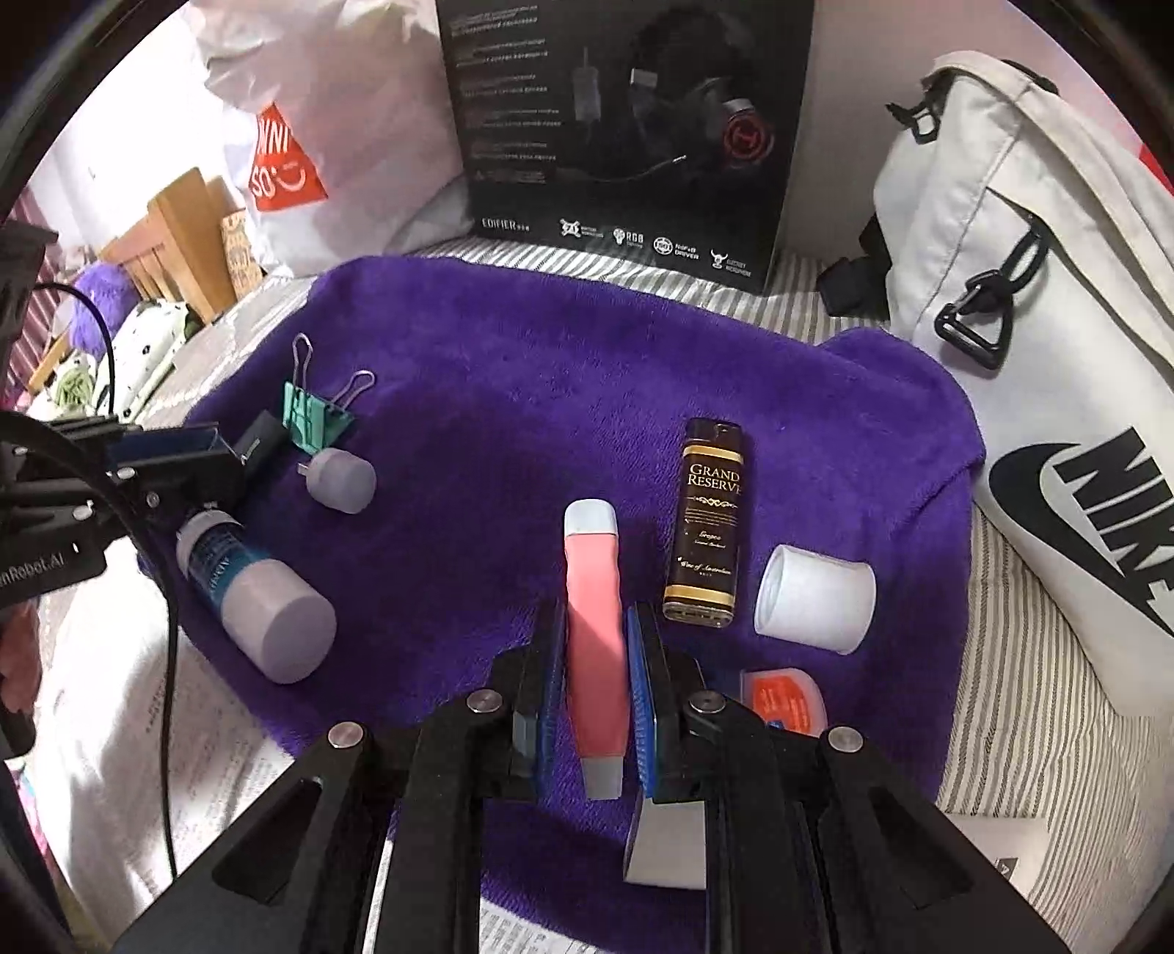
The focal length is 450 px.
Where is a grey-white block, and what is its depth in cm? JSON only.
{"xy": [668, 845], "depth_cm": 8.6}
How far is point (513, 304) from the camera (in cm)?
19.9
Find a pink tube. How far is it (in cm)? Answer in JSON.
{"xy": [595, 624], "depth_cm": 11.5}
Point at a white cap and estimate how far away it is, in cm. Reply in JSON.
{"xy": [815, 599], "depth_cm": 11.5}
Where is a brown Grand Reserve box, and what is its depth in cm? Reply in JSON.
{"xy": [709, 525], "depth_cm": 14.8}
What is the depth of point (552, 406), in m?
0.19
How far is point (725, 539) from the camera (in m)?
0.15
